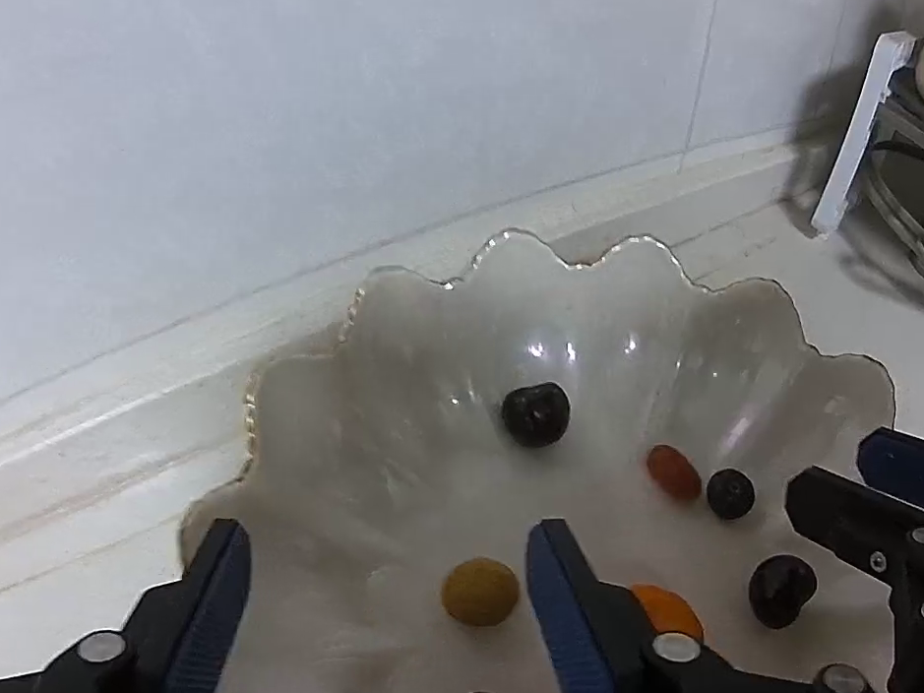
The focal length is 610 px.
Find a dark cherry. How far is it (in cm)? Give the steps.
Pixel: (532, 413)
Edges: (502, 424), (570, 410)
Size in pixels = √((570 − 502)² + (424 − 410)²) = 69 px
Real size ≈ 3.0 cm
Distance = focal length × real size / size in pixels = 610 × 3.0 / 69 = 26.5 cm
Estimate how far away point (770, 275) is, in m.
0.341
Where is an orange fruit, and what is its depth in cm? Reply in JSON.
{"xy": [673, 609], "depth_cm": 17.3}
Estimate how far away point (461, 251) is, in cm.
28.3
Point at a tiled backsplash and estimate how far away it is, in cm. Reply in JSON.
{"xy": [296, 102], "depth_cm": 19.9}
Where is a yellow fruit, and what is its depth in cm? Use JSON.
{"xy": [478, 593], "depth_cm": 20.5}
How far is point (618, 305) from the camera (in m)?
0.253
